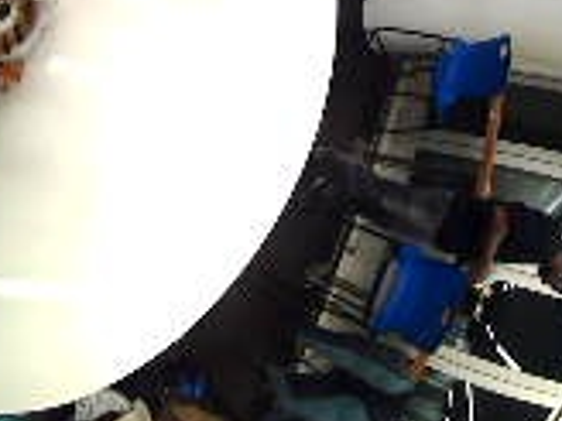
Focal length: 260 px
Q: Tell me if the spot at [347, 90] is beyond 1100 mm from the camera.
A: Yes
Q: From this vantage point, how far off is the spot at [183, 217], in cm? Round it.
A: 34 cm
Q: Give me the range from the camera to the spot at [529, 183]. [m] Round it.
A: 1.83 m
